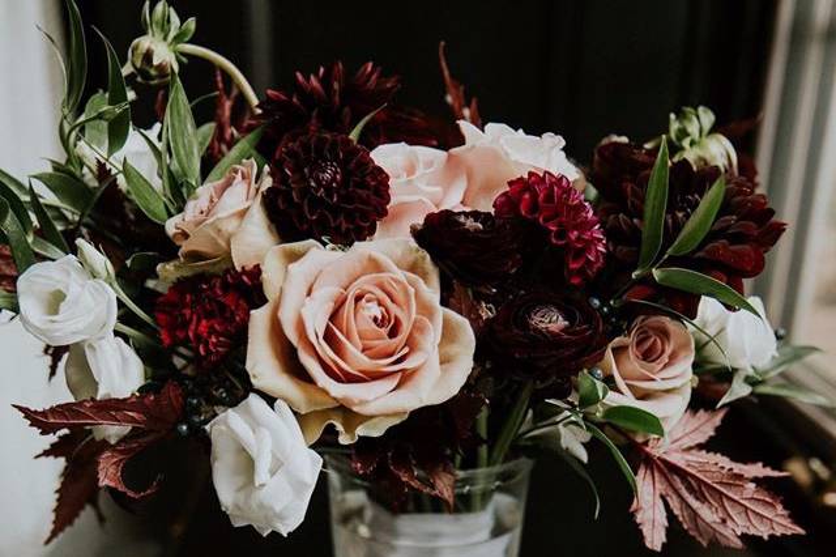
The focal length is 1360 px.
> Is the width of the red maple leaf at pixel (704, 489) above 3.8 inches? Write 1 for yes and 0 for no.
0
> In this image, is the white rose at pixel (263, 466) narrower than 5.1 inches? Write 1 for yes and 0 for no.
1
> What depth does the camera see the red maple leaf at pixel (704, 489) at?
25 inches
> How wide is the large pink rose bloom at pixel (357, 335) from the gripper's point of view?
4 inches
